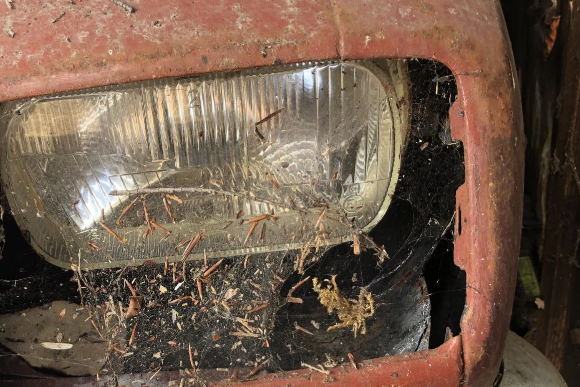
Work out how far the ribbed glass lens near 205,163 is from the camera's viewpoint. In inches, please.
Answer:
Around 17.7 inches
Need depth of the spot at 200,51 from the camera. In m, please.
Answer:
Around 0.391 metres
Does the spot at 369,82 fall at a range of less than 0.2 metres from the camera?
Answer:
No
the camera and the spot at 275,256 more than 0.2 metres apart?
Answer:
Yes
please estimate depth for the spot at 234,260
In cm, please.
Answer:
Around 47.5 centimetres
